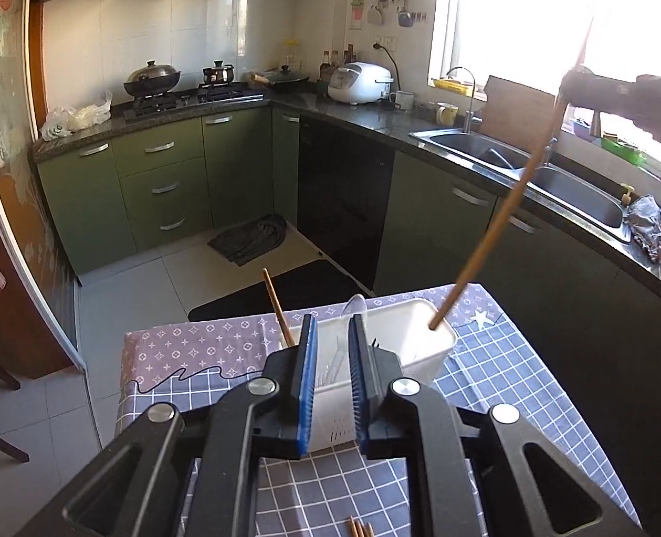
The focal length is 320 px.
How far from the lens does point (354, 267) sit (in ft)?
4.924

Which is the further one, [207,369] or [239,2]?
[239,2]

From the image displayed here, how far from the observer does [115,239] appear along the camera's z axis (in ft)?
4.625

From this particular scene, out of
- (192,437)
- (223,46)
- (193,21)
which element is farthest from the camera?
(223,46)

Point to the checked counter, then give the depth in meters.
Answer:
[518, 391], 0.373 meters

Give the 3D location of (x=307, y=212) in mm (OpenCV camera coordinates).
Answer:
(-117, -289, 1651)

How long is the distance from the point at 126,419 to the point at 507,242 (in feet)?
3.053

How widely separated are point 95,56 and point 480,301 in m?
2.097

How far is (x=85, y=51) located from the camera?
1091 mm

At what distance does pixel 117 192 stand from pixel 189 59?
95.4cm

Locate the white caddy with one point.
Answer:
[418,349]

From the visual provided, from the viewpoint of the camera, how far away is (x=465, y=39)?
1.181 m

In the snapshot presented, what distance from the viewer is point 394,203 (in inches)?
44.38

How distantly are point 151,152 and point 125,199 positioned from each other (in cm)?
27.0

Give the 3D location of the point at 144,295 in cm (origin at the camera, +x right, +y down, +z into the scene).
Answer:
(-93.1, 14.8, 143.0)

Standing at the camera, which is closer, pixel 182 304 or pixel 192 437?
pixel 192 437

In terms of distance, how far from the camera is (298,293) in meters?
1.516

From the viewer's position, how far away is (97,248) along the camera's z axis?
1.364 meters

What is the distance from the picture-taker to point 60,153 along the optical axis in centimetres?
99.0
